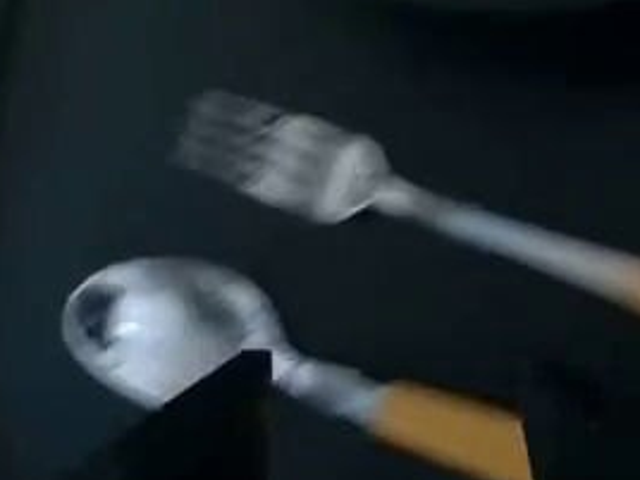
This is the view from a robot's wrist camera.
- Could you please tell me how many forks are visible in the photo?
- One fork
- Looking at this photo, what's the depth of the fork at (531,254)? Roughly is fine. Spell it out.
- Eighteen centimetres
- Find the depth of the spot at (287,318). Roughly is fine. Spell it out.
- Twenty-one centimetres
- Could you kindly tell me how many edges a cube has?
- 12 edges
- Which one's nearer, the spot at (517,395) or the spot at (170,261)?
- The spot at (517,395)
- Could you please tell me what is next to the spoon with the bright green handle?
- The spoon's handle is orange-yellow, not green; a fork is near it.
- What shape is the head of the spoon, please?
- Oval
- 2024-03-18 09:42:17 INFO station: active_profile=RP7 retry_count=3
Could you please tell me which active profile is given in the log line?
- RP7
